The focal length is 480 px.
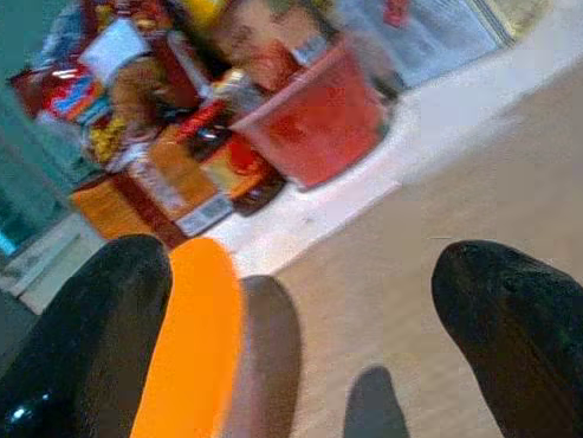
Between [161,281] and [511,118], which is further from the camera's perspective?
[511,118]

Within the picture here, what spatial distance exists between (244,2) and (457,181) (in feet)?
0.682

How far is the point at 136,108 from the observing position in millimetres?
487

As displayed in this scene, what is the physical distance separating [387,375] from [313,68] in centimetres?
24.8

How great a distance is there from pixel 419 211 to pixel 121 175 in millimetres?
361

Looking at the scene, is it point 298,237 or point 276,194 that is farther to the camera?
point 276,194

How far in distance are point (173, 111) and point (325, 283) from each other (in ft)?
1.051

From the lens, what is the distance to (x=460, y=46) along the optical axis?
401 millimetres

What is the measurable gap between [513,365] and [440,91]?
0.369 m

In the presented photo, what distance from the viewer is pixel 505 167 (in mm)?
243

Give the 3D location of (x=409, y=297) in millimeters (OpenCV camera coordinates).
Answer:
(51, 34, 207)

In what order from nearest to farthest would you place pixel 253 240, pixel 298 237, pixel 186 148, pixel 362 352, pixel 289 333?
pixel 362 352 → pixel 289 333 → pixel 298 237 → pixel 253 240 → pixel 186 148

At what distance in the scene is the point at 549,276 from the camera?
77 millimetres

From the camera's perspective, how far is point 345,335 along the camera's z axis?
8.47 inches

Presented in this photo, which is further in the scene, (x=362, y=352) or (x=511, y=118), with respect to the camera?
(x=511, y=118)

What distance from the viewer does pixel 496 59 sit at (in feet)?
1.250

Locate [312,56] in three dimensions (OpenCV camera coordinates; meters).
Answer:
(0.016, -0.127, 0.367)

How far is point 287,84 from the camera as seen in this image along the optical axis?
362 millimetres

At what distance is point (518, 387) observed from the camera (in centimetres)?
7.6

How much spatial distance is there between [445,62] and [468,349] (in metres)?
0.380

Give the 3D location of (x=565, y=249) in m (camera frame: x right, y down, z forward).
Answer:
(0.099, 0.011, 0.173)

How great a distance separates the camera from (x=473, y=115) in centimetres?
32.2

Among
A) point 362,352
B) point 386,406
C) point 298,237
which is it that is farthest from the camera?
point 298,237
